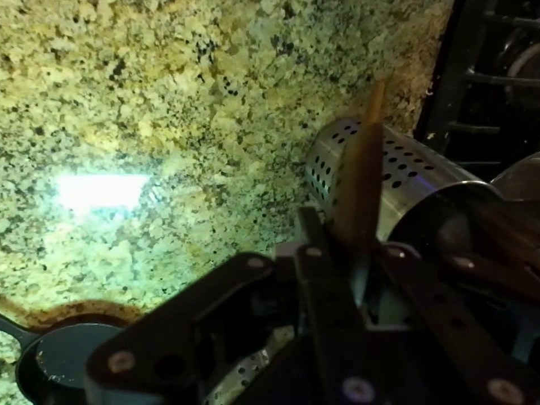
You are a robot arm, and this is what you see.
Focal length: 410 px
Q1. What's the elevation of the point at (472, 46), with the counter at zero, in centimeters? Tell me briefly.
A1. The point at (472, 46) is 1.8 cm above the counter.

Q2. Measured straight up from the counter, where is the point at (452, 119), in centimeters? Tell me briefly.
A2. The point at (452, 119) is 1.8 cm above the counter.

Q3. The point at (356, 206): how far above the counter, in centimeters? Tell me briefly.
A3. Measured up from the counter, the point at (356, 206) is at 31.2 cm.

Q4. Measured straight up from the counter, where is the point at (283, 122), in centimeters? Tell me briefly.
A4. Relative to the counter, the height of the point at (283, 122) is 0.0 cm.

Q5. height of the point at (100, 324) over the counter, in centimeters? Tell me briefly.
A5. The point at (100, 324) is 1.9 cm above the counter.

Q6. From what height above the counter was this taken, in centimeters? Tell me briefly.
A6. The lens's height over the counter is 41.8 cm.

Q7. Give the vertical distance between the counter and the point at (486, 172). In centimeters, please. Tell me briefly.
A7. Measured up from the counter, the point at (486, 172) is at 1.8 cm.

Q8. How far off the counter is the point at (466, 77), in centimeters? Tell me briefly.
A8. Measured up from the counter, the point at (466, 77) is at 1.9 cm.

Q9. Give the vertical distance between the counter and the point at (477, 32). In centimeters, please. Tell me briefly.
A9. The point at (477, 32) is 1.9 cm above the counter.

